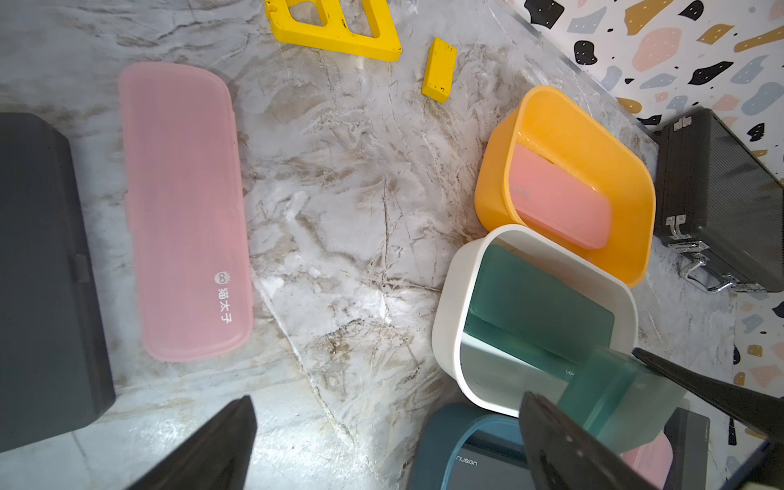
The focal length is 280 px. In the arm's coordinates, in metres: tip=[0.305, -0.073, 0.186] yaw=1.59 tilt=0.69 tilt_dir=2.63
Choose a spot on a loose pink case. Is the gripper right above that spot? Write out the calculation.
Loose pink case: pixel (182, 212)
Spot straight below the gripper: (315, 332)
Error right in the picture ~ -0.105 m
Error up in the picture ~ 0.094 m
Picture right, in the arm's axes = (cos(yaw), sin(yaw)) = (cos(1.59), sin(1.59)) = (-0.019, 1.000)
Picture up, in the arm's axes = (-sin(yaw), cos(yaw)) = (-1.000, -0.019)
Move = error right * picture right + error up * picture up = -0.105 * (-0.019, 1.000) + 0.094 * (-1.000, -0.019) = (-0.092, -0.107) m
New position = tip + move = (0.305, -0.073) + (-0.092, -0.107) = (0.213, -0.180) m
Length of the move = sqrt((-0.092)**2 + (-0.107)**2) = 0.141 m
Lined up (within 0.02 m)? 0.141 >= 0.02, so no
